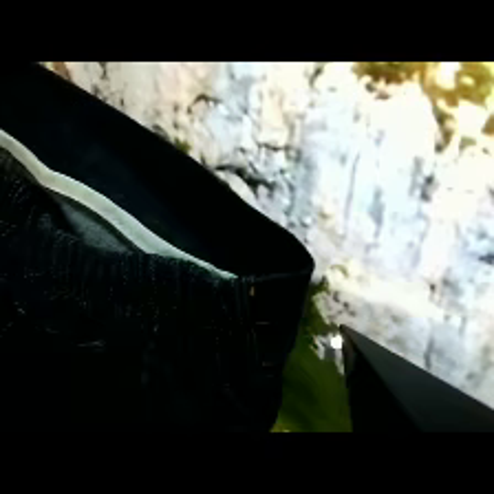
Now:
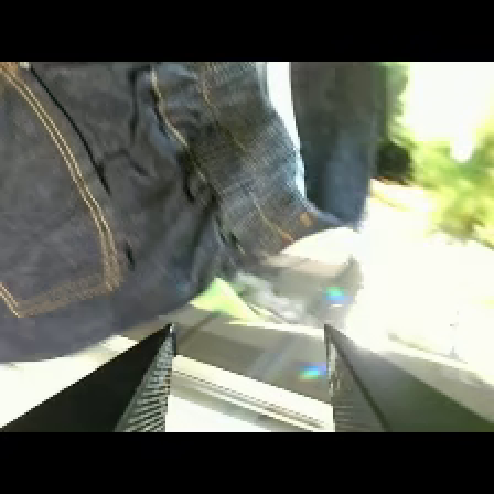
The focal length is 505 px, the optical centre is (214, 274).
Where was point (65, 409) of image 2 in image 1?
on the gripper
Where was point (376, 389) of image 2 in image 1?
on the gripper
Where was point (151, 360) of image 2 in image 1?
on the gripper
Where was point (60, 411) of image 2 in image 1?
on the gripper
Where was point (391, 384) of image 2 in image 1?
on the gripper
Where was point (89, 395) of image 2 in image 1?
on the gripper
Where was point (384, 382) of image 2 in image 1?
on the gripper
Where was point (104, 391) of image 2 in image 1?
on the gripper
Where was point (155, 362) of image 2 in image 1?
on the gripper
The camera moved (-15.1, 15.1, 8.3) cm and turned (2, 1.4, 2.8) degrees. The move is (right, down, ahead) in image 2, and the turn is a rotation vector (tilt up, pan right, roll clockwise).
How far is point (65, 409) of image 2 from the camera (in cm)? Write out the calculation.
In image 1: it moves with the camera, so can't triangulate
Depth by eye ~ 11.0 cm
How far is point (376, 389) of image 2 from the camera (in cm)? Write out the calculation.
In image 1: it moves with the camera, so can't triangulate
Depth by eye ~ 12.6 cm
